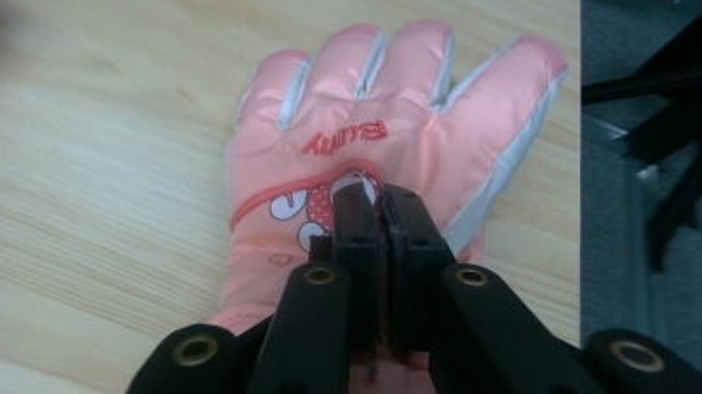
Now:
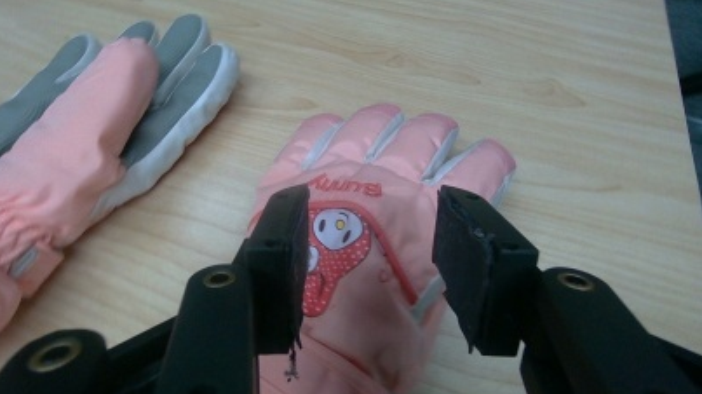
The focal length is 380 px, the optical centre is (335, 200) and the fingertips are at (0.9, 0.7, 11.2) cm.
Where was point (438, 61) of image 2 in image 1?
[304, 25]
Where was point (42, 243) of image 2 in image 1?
out of view
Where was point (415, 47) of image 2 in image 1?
[279, 3]
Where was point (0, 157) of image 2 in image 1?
out of view
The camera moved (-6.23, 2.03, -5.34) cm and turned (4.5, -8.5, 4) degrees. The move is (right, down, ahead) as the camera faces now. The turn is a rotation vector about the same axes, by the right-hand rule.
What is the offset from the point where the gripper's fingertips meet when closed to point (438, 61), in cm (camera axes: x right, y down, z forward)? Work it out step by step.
In image 1: (304, 25)
Lens distortion: small
Without the rotation = (304, 25) rotated by (-4.5, 8.5, -4) degrees = (350, 61)
Parallax in x = 350 - 438 = -88 px
Pixels from centre = 350 - 335 = 15 px
Depth = (focal length * move right - pixels from centre * move ahead) / parallax = (380 * (-6.23) - 15 * (-5.34)) / (-88) = (-2367.4 - (-80.1)) / (-88) = -2287.3 / (-88) = 26.0 cm
Right of the camera = (x - centre x) * depth / focal length = (438 - 335) * 26.0 / 380 = 7.0 cm
Down from the camera = (y - centre y) * depth / focal length = (61 - 200) * 26.0 / 380 = -9.5 cm
From the fingertips = (right, down, depth) - fingertips = (7.0, -9.5, 26.0) - (0.9, 0.7, 11.2) = (6.1, -10.2, 14.8) cm
Between the fingers? no
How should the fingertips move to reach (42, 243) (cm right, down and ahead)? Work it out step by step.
In image 1: out of view, so can't triangulate
Depth ≈ 16.0 cm
Right of the camera ≈ -12.5 cm
Down from the camera ≈ 1.8 cm
From the fingertips = (right, down, depth) - fingertips = (-12.5, 1.8, 16.0) - (0.9, 0.7, 11.2) = (-13.4, 1.1, 4.8) cm
Between the fingers? no
